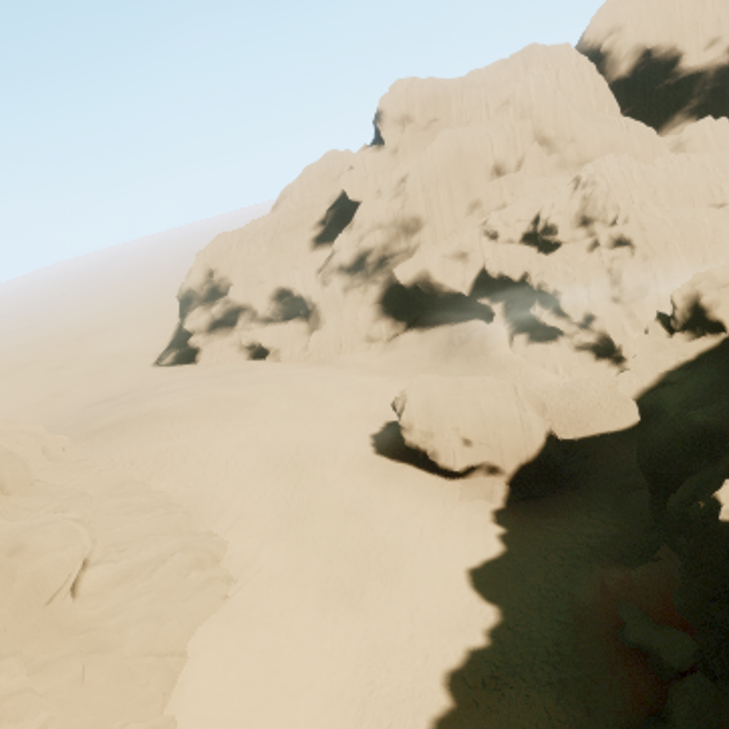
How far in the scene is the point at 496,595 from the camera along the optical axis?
28.4 m

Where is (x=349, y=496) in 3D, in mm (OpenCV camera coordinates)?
(-937, 7563, 35630)

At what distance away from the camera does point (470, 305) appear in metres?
67.7

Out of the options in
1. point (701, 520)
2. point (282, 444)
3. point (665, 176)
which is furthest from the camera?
point (665, 176)

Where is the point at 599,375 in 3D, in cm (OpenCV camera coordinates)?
(1730, 128, 5078)

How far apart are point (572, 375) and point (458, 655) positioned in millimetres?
31952

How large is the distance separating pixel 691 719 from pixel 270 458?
2715 centimetres

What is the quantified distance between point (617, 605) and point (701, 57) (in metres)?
86.0

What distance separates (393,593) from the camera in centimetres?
2826

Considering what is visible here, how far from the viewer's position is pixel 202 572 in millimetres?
26263

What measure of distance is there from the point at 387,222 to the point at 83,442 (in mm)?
43244

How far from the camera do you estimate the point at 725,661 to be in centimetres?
1593

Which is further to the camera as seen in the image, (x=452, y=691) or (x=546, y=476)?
(x=546, y=476)

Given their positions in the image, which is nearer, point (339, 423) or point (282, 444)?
point (282, 444)

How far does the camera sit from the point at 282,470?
3863cm

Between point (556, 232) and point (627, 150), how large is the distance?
821 inches

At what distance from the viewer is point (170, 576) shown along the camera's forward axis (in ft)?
81.1

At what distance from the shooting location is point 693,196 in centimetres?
6565

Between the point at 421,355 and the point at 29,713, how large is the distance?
54.6 metres

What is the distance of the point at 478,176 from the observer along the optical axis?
7712 cm

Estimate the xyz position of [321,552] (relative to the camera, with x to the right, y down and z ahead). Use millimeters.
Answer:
(-2197, 9424, 30843)

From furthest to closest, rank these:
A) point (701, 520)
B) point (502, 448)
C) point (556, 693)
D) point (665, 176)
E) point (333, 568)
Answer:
point (665, 176), point (502, 448), point (333, 568), point (556, 693), point (701, 520)

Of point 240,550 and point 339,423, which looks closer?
point 240,550
